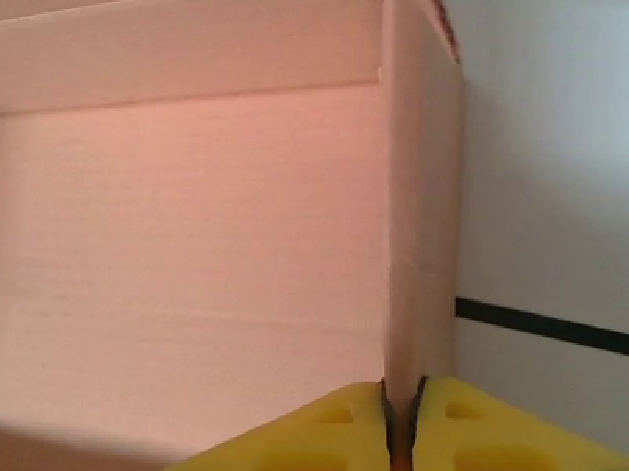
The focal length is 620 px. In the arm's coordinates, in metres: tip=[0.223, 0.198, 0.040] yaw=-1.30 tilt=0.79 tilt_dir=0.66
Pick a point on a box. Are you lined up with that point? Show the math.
Box: pixel (175, 88)
Going straight down, the gripper lands at: (459, 399)
Offset right in the picture ≈ -0.062 m
Offset up in the picture ≈ 0.070 m
Picture right, in the arm's axes = (cos(yaw), sin(yaw)) = (cos(-1.30), sin(-1.30)) = (0.267, -0.964)
Picture up, in the arm's axes = (-sin(yaw), cos(yaw)) = (0.964, 0.267)
Move = offset right · picture right + offset up · picture up = -0.062 · (0.267, -0.964) + 0.070 · (0.964, 0.267) = (0.051, 0.078) m
Goal = tip + move = (0.223, 0.198) + (0.051, 0.078) = (0.274, 0.276) m
Distance to move = √(0.051² + 0.078²) = 0.093 m
Lined up (within 0.02 m)? 0.093 ≥ 0.02, so no
